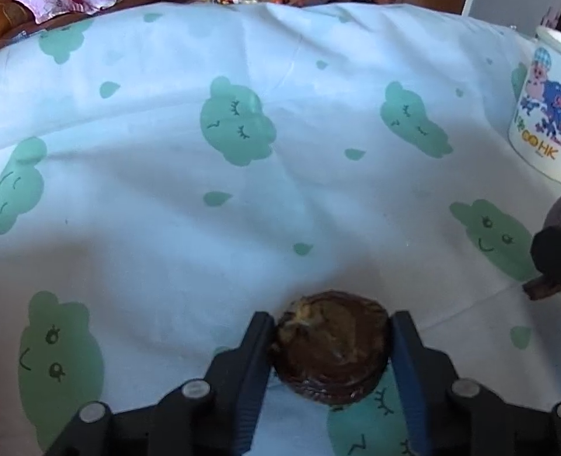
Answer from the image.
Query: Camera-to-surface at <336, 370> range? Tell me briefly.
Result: Maybe 98 mm.
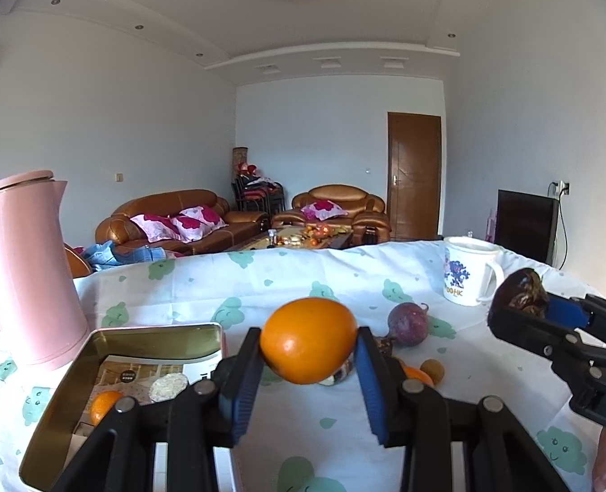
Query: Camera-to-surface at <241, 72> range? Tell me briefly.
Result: Maybe 3752 mm.
